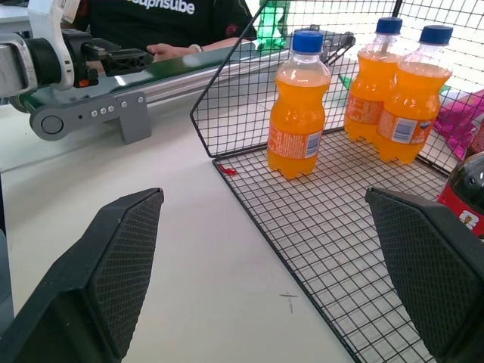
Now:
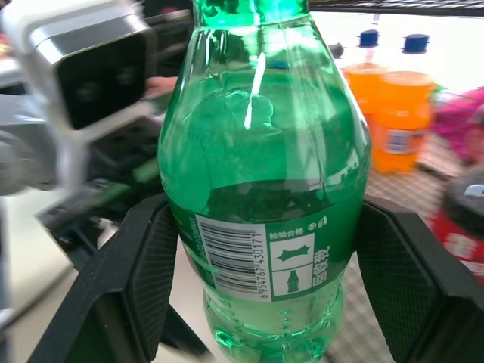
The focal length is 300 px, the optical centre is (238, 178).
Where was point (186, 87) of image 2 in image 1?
moved
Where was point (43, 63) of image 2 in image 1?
out of view
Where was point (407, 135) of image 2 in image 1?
[413, 125]
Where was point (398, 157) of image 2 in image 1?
[401, 147]
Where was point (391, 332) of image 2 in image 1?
on the gripper
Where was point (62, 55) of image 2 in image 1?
out of view
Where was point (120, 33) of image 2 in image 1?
out of view
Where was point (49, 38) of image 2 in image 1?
out of view
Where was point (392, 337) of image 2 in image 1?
on the gripper
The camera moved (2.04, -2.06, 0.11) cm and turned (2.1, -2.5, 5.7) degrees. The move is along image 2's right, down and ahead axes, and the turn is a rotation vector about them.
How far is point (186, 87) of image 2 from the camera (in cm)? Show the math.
Same point in image 1: it moved, so can't triangulate
Estimated depth ≈ 7.6 cm
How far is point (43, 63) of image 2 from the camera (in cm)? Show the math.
Same point in image 1: out of view, so can't triangulate
Estimated depth ≈ 10.0 cm
